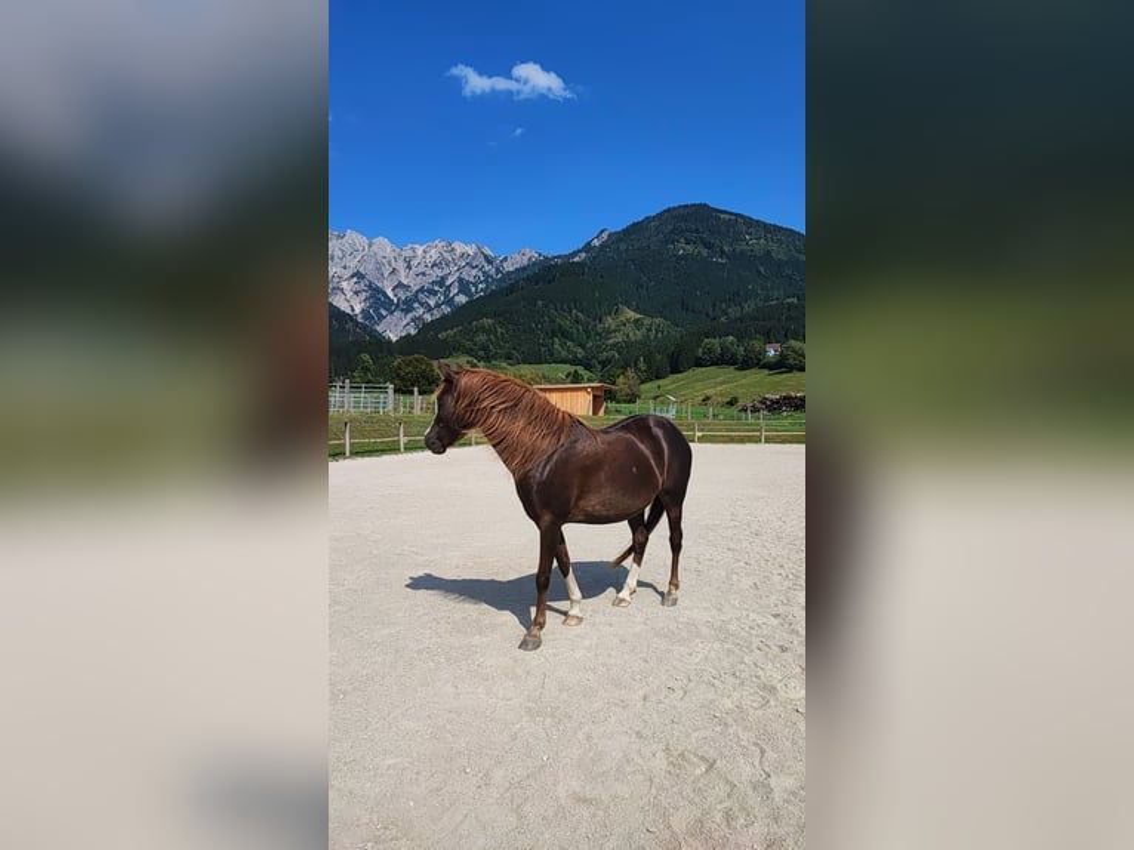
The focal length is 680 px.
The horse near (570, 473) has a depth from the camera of 4.50 metres.
